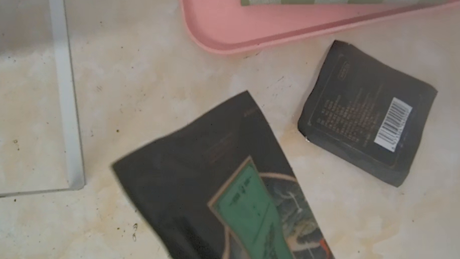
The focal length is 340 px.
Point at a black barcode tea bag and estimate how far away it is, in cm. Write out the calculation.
Pixel: (369, 105)
Edges: (314, 86), (420, 139)
Apparent span = √((420 - 314)² + (139 - 86)²) = 119 px
True span ≈ 8.4 cm
Distance from the camera = focal length · true span / apparent span = 340 · 8.4 / 119 = 24.0 cm
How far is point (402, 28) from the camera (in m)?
0.263
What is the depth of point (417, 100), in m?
0.252
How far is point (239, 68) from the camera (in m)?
0.262
